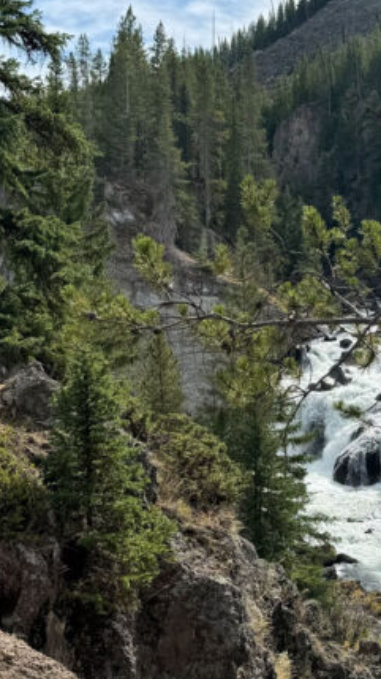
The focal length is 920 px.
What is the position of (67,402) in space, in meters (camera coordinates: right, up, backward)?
(-1.10, -0.57, -8.30)

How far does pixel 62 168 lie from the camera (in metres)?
14.2

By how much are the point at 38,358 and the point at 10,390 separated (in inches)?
72.0

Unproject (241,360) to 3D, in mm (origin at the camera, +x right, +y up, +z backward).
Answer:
(279, -114, -5046)

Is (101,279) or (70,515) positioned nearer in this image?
(70,515)

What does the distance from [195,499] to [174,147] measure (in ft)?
173

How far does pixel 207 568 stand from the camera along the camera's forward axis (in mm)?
9844

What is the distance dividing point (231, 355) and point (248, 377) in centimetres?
45

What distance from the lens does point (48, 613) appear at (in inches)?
317

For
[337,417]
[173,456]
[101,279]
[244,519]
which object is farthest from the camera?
[337,417]

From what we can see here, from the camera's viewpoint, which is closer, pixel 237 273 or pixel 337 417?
pixel 237 273

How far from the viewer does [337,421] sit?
35.1 m

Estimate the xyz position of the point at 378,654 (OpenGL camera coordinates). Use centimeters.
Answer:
(344, -575, -1676)

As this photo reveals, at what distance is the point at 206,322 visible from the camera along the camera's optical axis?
199 inches

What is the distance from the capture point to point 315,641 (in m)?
14.6

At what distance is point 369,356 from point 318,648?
35.1ft

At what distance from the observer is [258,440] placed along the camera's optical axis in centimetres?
1995

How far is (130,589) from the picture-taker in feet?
28.3

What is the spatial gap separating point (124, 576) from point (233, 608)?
5.55 ft

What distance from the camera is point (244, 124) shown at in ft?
231

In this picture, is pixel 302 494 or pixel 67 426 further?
pixel 302 494

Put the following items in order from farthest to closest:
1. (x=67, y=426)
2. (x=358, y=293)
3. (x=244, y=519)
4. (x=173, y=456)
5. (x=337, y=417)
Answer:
(x=337, y=417), (x=244, y=519), (x=173, y=456), (x=67, y=426), (x=358, y=293)

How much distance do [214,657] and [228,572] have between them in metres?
1.13
